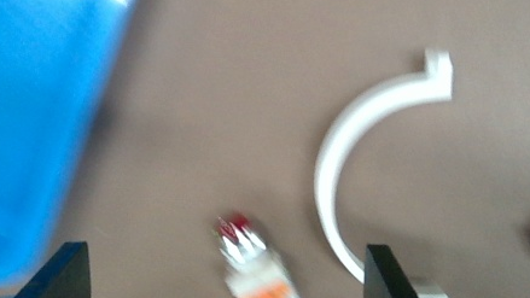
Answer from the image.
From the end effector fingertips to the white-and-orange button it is 170 millimetres.
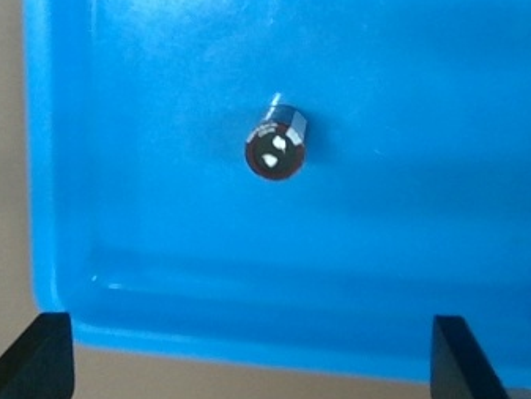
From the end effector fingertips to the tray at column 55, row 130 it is 214 millimetres.
